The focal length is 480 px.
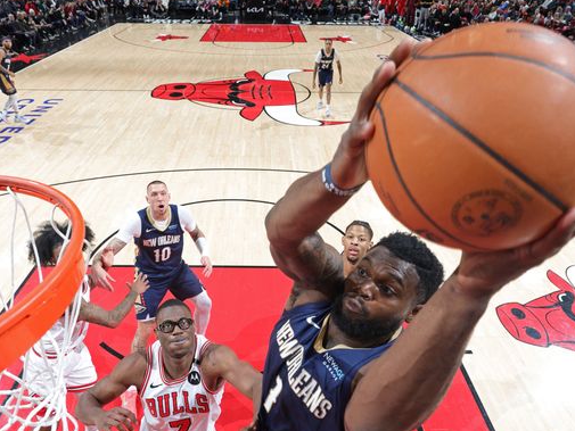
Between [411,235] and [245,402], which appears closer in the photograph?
[411,235]

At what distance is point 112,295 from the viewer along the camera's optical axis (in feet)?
15.0

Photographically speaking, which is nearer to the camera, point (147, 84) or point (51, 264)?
point (51, 264)

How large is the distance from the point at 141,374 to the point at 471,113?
6.52 feet

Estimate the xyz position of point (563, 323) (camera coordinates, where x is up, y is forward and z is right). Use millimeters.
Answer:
(-1006, 4449, 2535)

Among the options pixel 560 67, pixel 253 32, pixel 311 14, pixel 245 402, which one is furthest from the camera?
pixel 311 14

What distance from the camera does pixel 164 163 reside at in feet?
24.8

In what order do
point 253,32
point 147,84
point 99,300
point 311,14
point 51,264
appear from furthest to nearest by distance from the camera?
point 311,14 > point 253,32 > point 147,84 > point 99,300 > point 51,264

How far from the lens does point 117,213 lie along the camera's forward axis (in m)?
6.06

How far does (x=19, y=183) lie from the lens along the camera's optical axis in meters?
2.36

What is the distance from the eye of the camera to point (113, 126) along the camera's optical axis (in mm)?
9143

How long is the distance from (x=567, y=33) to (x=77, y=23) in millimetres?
18502

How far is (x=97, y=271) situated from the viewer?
324 centimetres

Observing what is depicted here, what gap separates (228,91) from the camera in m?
11.5

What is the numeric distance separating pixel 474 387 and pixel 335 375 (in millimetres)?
2694

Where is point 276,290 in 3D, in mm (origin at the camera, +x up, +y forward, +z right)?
(-753, 4714, -118)

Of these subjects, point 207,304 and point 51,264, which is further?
point 207,304

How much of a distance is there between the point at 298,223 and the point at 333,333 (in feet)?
1.64

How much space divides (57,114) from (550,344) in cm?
945

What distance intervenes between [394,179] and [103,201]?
593 centimetres

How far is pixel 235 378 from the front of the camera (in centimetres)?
221

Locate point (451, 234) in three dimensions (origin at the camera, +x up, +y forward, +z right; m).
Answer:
(-0.04, 0.98, 0.33)

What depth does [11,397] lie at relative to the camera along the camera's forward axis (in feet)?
6.44
